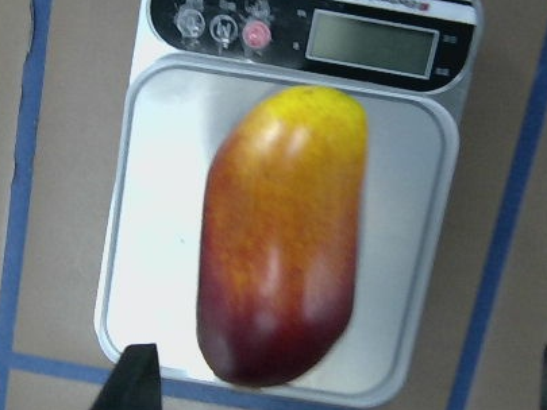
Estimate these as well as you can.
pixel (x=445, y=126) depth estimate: 267 mm.
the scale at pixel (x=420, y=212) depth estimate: 283 mm.
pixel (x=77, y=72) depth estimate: 303 mm.
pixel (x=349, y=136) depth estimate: 228 mm.
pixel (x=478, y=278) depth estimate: 325 mm.
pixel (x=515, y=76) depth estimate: 295 mm.
